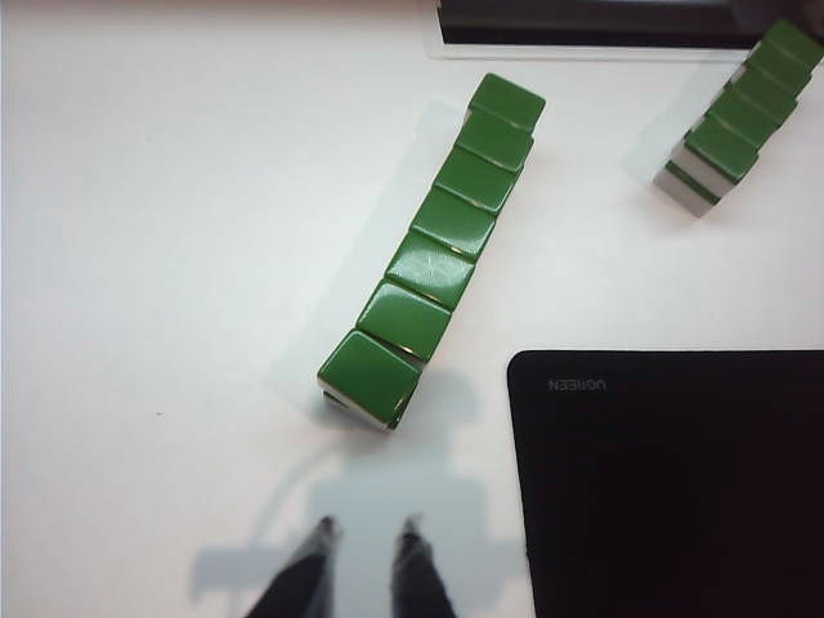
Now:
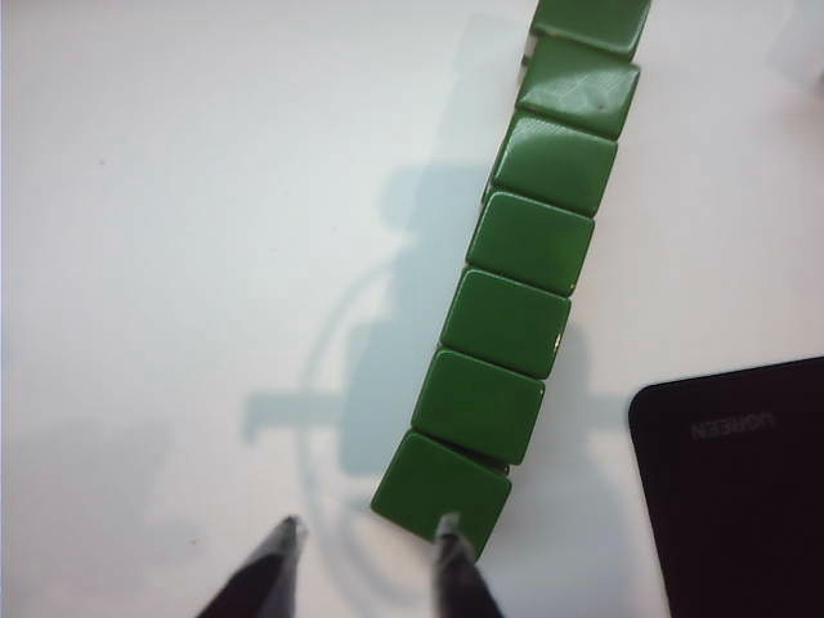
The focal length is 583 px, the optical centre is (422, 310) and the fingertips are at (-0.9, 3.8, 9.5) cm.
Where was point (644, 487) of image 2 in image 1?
[513, 421]
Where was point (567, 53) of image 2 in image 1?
[489, 122]
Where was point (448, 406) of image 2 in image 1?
[383, 316]
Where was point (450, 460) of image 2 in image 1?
[380, 352]
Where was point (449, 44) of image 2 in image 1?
[412, 115]
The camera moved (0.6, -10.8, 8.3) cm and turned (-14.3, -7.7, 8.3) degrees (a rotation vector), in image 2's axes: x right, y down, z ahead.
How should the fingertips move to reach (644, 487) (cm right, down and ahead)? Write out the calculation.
In image 1: (513, 421)
Lens distortion: small
With the camera's turn undone = (513, 421) rotated by (14.3, 7.7, -8.3) degrees = (599, 255)
Shift in y = 255 − 487 = -232 px
Pixels from centre = 255 − 310 = -55 px
Depth = (focal length × move down − pixels from centre × move ahead) ÷ shift = (583 × (-10.8) − (-55) × 8.3) ÷ (-232) = (-6296.4 − (-456.5)) ÷ (-232) = -5839.9 ÷ (-232) = 25.2 cm
Right of the camera = (x − centre x) × depth ÷ focal length = (644 − 422) × 25.2 ÷ 583 = 9.6 cm
Down from the camera = (y − centre y) × depth ÷ focal length = (487 − 310) × 25.2 ÷ 583 = 7.7 cm
From the fingertips = (right, down, depth) − fingertips = (9.6, 7.7, 25.2) − (-0.9, 3.8, 9.5) = (10.5, 3.9, 15.7) cm
Would the fingertips close on that exact spot? no
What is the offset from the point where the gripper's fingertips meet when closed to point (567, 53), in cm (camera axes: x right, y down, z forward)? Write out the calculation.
In image 1: (489, 122)
Lens distortion: small
With the camera's turn undone = (489, 122) rotated by (14.3, 7.7, -8.3) degrees = (540, -79)
Shift in y = -79 − 53 = -132 px
Pixels from centre = -79 − 310 = -389 px
Depth = (focal length × move down − pixels from centre × move ahead) ÷ shift = (583 × (-10.8) − (-389) × 8.3) ÷ (-132) = (-6296.4 − (-3228.7)) ÷ (-132) = -3067.7 ÷ (-132) = 23.2 cm
Right of the camera = (x − centre x) × depth ÷ focal length = (567 − 422) × 23.2 ÷ 583 = 5.8 cm
Down from the camera = (y − centre y) × depth ÷ focal length = (53 − 310) × 23.2 ÷ 583 = -10.2 cm
From the fingertips = (right, down, depth) − fingertips = (5.8, -10.2, 23.2) − (-0.9, 3.8, 9.5) = (6.7, -14.0, 13.7) cm
Would the fingertips close on that exact spot? no
